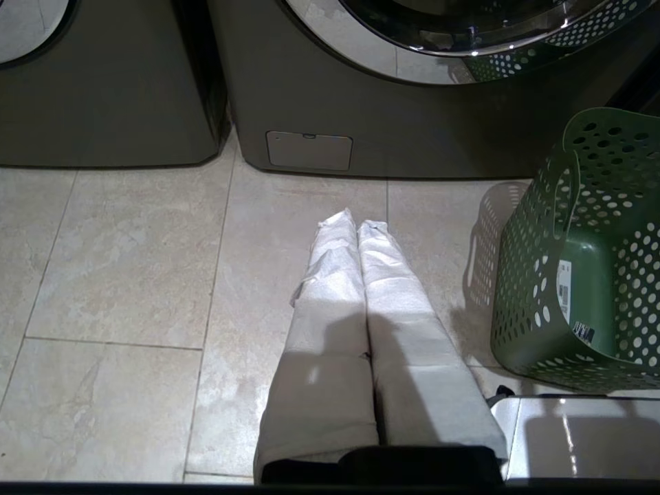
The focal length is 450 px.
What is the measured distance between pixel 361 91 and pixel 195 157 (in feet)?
1.338

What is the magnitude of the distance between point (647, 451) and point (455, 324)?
377 mm

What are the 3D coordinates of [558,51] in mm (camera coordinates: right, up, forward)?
(322, 277, 641)

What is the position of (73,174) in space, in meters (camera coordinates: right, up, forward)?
(-0.578, 0.165, 0.975)

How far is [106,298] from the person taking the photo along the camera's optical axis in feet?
2.850

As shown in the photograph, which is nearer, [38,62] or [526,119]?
[38,62]

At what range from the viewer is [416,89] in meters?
0.724

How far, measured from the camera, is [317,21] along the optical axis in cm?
60.7

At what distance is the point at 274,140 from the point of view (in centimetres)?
86.5

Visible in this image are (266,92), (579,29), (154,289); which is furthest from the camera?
(154,289)

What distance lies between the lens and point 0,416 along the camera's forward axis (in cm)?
77.4

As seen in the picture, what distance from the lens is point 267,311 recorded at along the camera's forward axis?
0.870m

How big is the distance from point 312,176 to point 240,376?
0.451 m

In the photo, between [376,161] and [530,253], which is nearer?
[530,253]

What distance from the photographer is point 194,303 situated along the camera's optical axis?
0.871 metres

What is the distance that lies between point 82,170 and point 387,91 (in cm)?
70.0

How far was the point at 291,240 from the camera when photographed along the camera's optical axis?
93.1 centimetres

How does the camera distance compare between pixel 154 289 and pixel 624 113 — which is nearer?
pixel 624 113

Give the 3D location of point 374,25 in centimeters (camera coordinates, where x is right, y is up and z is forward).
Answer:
(5.9, 30.3, 61.2)

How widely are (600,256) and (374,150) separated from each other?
50.7 cm

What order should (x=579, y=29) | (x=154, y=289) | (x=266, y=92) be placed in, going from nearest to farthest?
(x=579, y=29) < (x=266, y=92) < (x=154, y=289)

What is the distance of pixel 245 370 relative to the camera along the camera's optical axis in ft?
2.695

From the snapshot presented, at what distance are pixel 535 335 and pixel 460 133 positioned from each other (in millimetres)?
399
